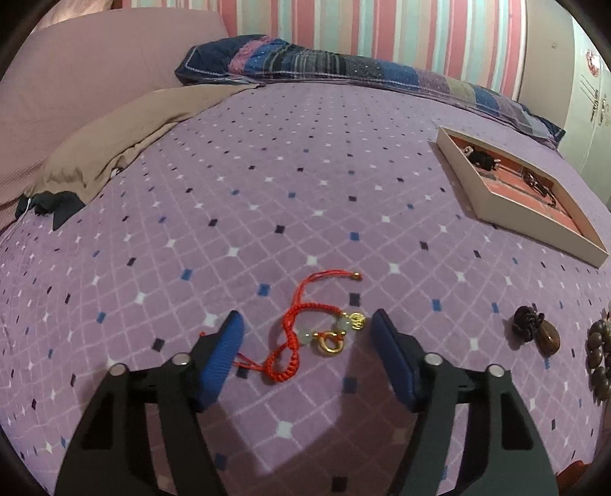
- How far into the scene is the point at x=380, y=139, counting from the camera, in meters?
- 0.332 m
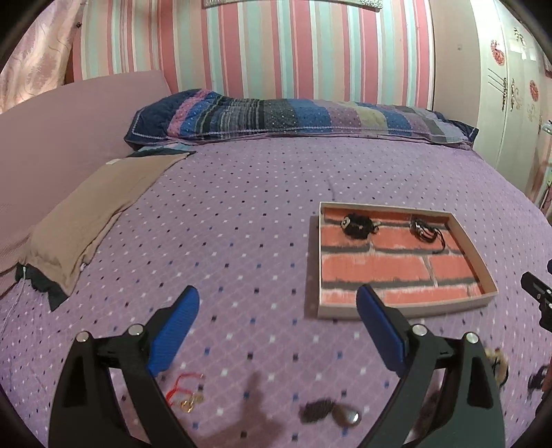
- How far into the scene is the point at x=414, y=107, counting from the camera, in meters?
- 1.274 m
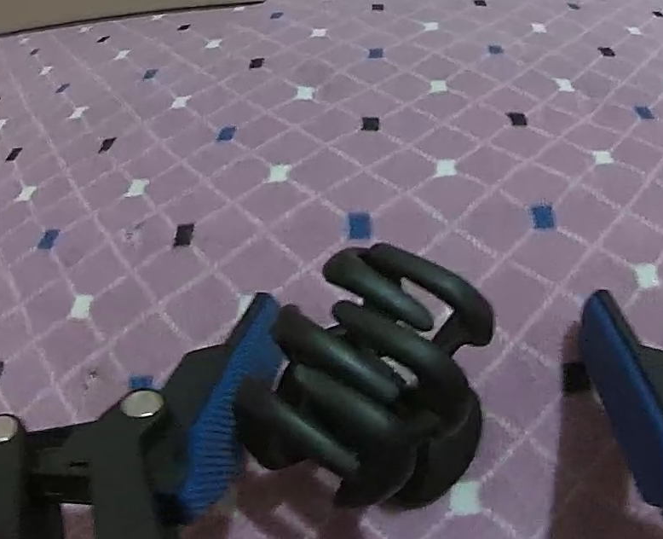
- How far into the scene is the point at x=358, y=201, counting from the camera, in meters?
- 0.159 m
